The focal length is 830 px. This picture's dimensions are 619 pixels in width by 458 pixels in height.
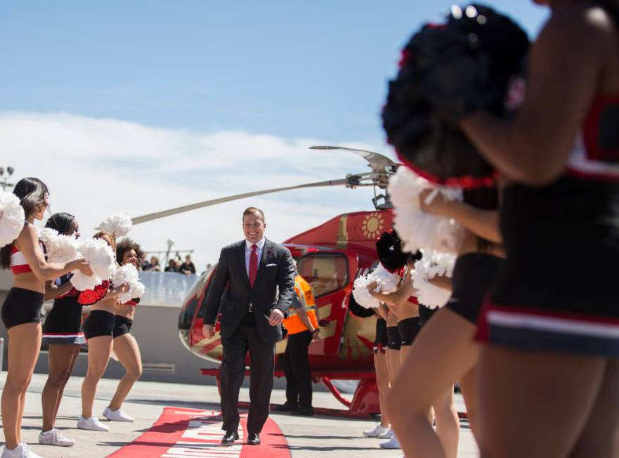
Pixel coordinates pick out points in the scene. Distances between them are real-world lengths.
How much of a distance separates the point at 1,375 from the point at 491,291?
50.5 feet

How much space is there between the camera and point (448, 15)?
213cm

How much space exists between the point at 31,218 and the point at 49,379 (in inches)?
71.2

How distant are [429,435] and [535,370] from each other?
1.25 metres

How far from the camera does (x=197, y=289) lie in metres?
14.0

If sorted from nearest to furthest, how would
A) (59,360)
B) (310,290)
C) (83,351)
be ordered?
(59,360)
(310,290)
(83,351)

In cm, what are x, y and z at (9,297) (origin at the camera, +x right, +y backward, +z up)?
(-194, -534, -44)

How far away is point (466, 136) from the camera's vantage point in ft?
6.34

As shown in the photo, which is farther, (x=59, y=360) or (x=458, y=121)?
(x=59, y=360)

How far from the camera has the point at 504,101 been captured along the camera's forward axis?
5.99ft

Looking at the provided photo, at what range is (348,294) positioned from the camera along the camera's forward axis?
33.4ft

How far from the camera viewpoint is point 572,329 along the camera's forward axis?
67.1 inches

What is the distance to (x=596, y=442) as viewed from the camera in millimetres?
1861

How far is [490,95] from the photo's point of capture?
182 cm

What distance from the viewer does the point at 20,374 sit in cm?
523

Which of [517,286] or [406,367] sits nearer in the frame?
[517,286]

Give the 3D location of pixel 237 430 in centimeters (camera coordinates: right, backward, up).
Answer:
(-69, -798, -194)

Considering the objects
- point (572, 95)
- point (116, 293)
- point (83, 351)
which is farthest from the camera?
point (83, 351)

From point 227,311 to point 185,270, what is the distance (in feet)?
47.3

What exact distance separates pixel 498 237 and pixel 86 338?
6457 millimetres

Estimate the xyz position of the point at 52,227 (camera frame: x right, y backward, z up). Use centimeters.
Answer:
(-211, -679, 1)

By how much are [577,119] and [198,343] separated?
40.2 ft

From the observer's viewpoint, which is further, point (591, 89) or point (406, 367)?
point (406, 367)
